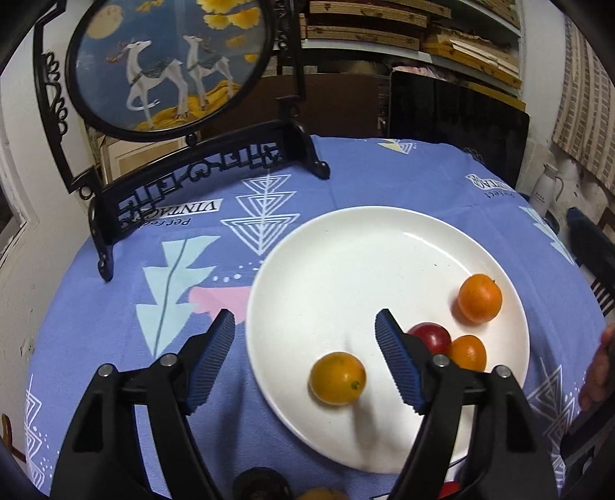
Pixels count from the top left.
the point at (444, 247) camera depth ... 9 inches
deeper of the point at (169, 229) and the point at (283, 292) ... the point at (169, 229)
depth to the point at (304, 387) ... 6 inches
the point at (169, 229) to the point at (142, 288) straight line ... 4 inches
the point at (142, 288) depth value ... 9 inches
